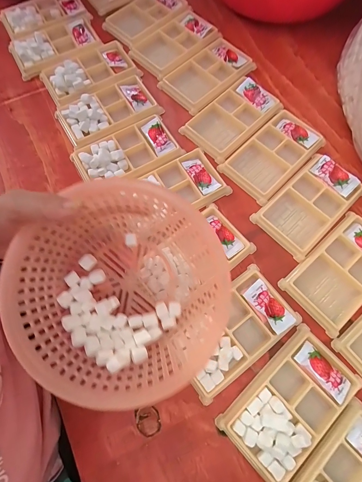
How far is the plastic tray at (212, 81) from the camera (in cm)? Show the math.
Edge pixels: (174, 100), (239, 50)
Actual size ~ 12.4 cm
Apparent size = sqrt((239 - 174)**2 + (100 - 50)**2) = 82 px
Focal length ~ 260 px
Depth = focal length * actual size / apparent size = 260 * 12.4 / 82 = 39.3 cm
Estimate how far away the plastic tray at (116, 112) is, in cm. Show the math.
Edge pixels: (62, 127), (149, 92)
Actual size ~ 13.4 cm
Apparent size = sqrt((149 - 62)**2 + (127 - 92)**2) = 94 px
Depth = focal length * actual size / apparent size = 260 * 13.4 / 94 = 37.1 cm
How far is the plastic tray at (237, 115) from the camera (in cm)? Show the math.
Edge pixels: (199, 147), (263, 89)
Actual size ~ 12.3 cm
Apparent size = sqrt((263 - 199)**2 + (147 - 89)**2) = 86 px
Depth = focal length * actual size / apparent size = 260 * 12.3 / 86 = 37.2 cm
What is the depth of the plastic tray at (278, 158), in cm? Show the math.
Edge pixels: (303, 122), (239, 186)
Actual size ~ 12.1 cm
Apparent size = sqrt((303 - 239)**2 + (186 - 122)**2) = 91 px
Depth = focal length * actual size / apparent size = 260 * 12.1 / 91 = 34.6 cm
